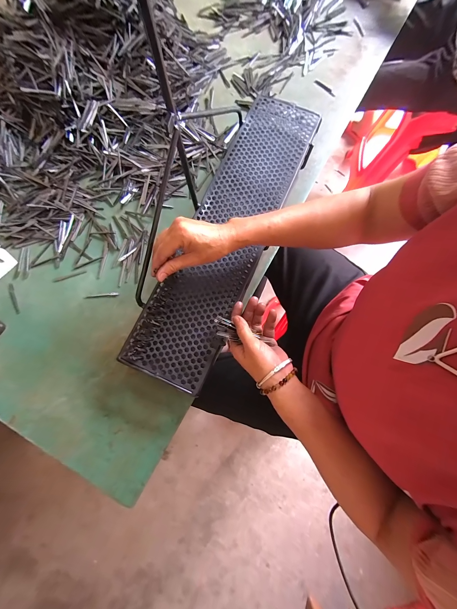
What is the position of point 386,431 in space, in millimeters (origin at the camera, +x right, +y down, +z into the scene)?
(155, 124, 215)

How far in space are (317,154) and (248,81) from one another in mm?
280

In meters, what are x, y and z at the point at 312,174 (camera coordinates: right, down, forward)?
(0.194, -0.301, 0.505)

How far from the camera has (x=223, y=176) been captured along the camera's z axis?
425mm

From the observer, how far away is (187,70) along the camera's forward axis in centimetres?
54.0

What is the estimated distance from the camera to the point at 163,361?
1.162ft

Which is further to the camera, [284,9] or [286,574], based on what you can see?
[286,574]

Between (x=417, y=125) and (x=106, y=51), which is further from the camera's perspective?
(x=417, y=125)

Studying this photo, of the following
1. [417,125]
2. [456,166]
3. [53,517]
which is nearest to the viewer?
[456,166]

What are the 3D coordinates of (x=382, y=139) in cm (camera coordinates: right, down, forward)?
(82.6, -89.0, 117.9)

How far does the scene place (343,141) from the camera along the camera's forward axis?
1.264 m

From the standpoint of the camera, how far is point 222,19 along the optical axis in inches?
23.92

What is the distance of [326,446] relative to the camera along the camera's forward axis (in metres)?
0.281

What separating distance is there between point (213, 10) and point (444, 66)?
27.24 inches

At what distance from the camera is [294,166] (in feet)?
1.415

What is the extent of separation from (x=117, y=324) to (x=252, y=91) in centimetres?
65.4

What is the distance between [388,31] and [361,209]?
2.445 ft

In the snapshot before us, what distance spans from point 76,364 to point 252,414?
0.376 meters

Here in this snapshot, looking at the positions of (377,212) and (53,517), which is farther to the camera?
(53,517)

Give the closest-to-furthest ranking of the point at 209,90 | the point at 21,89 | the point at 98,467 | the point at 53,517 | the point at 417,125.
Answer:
1. the point at 98,467
2. the point at 21,89
3. the point at 209,90
4. the point at 417,125
5. the point at 53,517

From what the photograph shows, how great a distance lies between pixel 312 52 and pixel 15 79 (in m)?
0.716

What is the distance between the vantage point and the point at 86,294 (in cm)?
44.5

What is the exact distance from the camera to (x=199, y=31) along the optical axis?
1.977 ft
